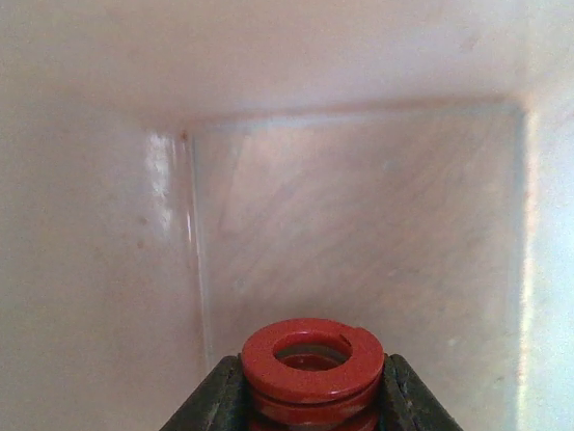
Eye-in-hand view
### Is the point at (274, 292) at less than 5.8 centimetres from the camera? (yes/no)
No

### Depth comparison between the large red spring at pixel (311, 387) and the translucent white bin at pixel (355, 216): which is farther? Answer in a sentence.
The translucent white bin is further.

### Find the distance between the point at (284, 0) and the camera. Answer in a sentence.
It's about 10.7 centimetres away.

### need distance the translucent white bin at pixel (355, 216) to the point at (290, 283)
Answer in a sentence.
That's roughly 2.7 centimetres.

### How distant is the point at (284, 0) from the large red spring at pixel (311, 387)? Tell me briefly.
Just about 9.4 centimetres.

